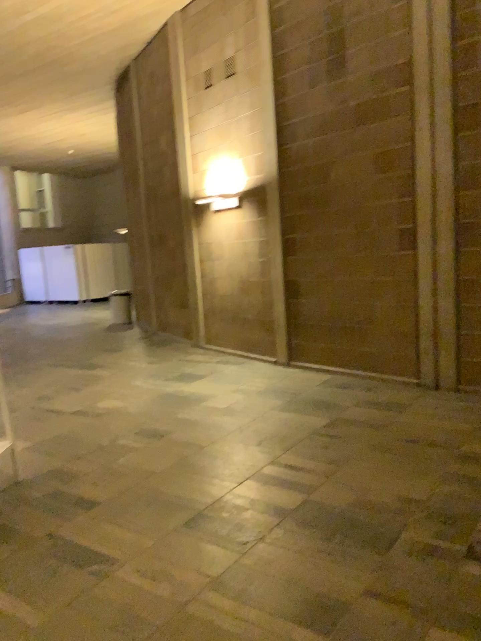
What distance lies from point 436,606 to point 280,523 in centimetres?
91

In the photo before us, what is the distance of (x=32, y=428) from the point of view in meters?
4.72

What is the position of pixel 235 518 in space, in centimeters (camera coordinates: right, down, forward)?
(-2, 113, 293)

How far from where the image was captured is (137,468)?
3.70m

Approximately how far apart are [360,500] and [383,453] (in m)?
0.73

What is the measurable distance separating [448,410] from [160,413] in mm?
2527

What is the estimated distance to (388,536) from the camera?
2.66 meters

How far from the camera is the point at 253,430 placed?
4.32 metres

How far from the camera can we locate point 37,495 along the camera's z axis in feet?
11.1

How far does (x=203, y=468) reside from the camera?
3.64 meters

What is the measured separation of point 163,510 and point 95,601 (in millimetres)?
795

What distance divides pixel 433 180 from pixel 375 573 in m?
3.64

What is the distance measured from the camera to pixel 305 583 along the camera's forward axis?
2.33 metres

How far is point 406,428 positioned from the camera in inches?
163

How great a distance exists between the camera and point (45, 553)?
269cm

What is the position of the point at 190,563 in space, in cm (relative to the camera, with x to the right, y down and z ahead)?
(-23, 119, 253)

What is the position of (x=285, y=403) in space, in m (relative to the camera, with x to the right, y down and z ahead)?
(0.43, 0.84, 4.96)
